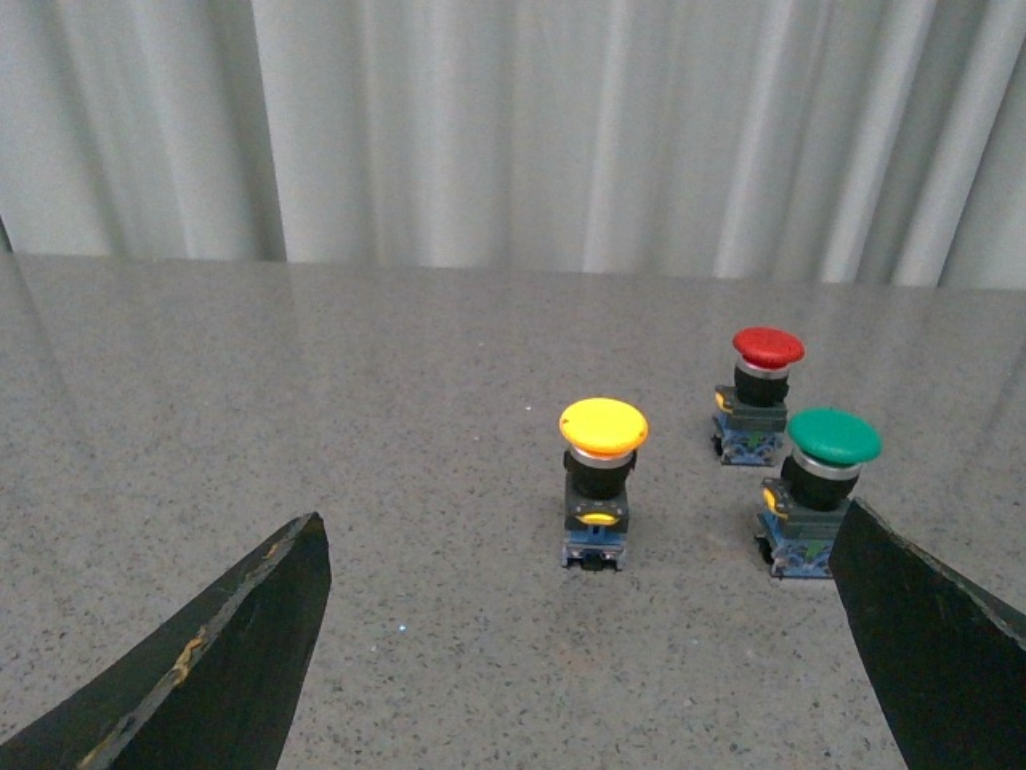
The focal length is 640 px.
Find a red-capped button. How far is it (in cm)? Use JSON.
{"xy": [767, 348], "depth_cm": 35.1}
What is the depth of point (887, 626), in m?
0.09
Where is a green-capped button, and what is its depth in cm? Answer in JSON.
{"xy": [836, 437], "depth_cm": 27.2}
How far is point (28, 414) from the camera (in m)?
0.42
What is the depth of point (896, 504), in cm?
35.3
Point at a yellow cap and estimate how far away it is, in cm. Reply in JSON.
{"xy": [600, 425], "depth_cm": 27.9}
